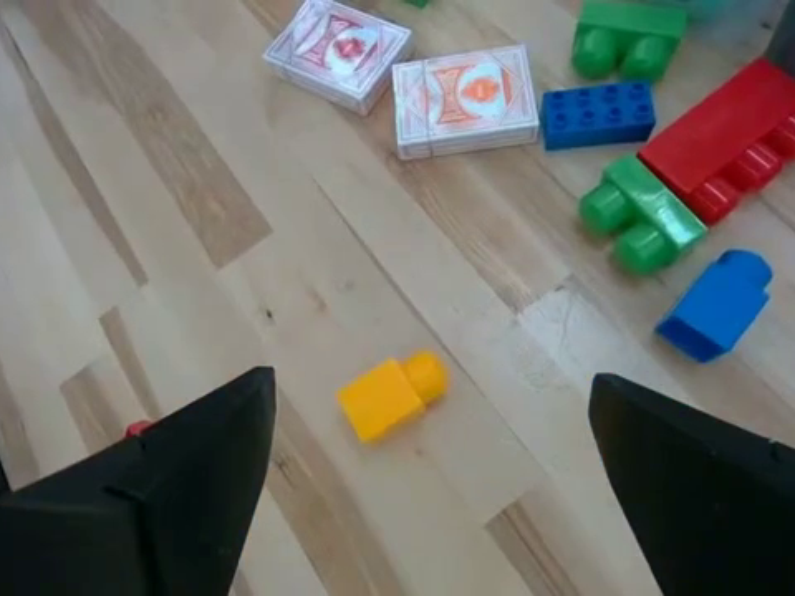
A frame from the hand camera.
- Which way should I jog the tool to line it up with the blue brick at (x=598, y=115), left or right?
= right
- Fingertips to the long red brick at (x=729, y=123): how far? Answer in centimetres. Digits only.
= 29.4
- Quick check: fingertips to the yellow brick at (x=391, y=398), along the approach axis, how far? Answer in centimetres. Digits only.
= 15.4
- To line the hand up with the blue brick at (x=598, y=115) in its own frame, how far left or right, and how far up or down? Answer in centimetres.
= right 12.1; up 4.6
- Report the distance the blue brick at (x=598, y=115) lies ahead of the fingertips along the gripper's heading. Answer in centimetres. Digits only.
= 25.7
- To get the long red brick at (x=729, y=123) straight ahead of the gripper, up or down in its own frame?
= up
